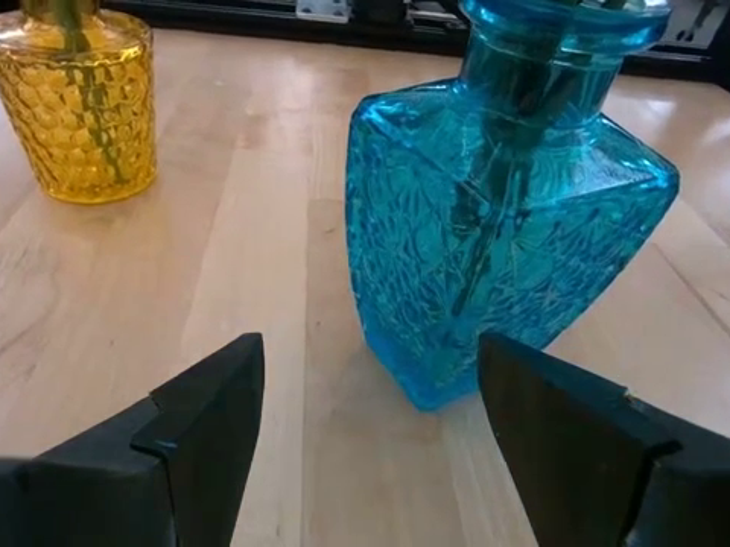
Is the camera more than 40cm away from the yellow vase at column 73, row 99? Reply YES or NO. NO
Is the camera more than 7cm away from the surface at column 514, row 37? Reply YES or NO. YES
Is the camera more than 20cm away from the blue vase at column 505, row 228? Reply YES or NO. NO
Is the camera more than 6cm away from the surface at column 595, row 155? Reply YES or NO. YES
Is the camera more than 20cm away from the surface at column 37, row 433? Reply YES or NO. NO
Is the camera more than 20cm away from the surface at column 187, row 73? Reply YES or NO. YES
